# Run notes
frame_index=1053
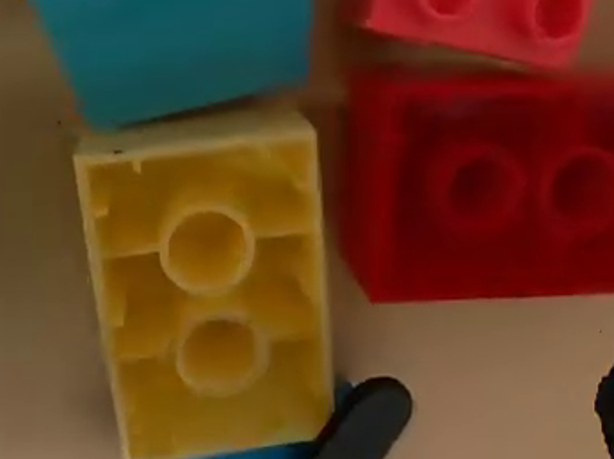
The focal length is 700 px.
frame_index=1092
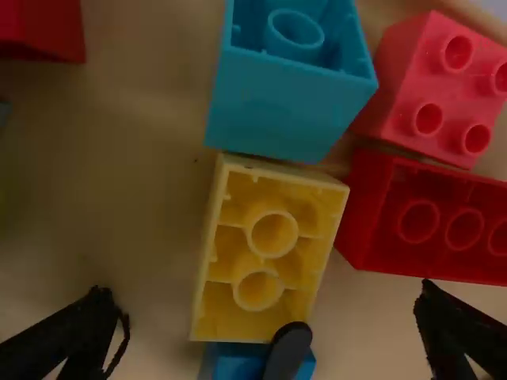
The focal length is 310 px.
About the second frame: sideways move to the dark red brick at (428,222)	5.0 cm to the right
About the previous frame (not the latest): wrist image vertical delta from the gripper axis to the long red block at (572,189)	1.8 cm up
